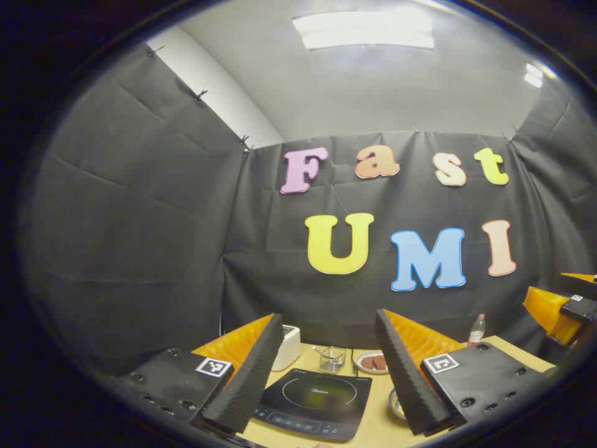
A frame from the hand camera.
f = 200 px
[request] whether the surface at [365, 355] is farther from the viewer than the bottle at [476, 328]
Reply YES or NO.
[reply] YES.
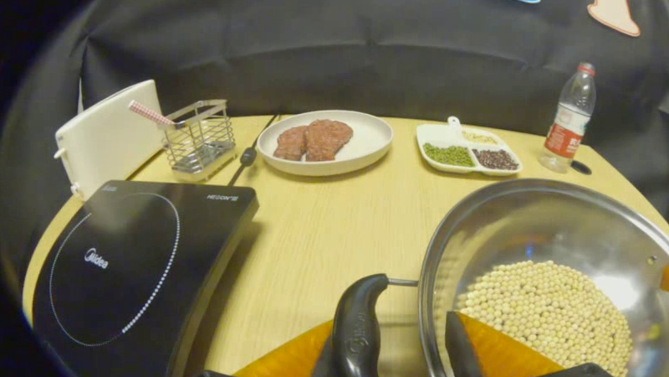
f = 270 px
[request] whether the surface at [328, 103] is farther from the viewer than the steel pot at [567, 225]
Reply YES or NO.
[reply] YES.
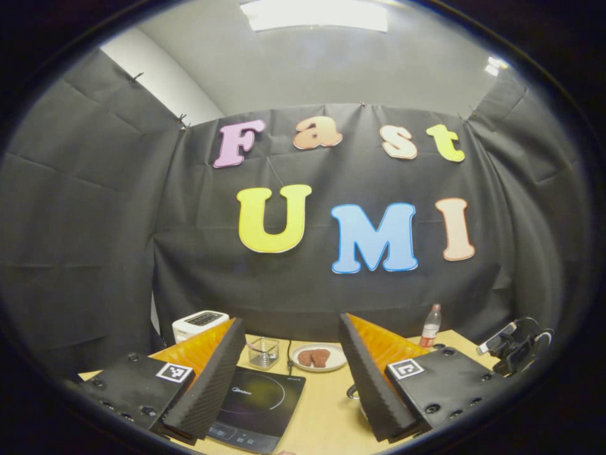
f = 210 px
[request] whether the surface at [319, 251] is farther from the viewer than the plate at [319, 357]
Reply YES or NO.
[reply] YES.
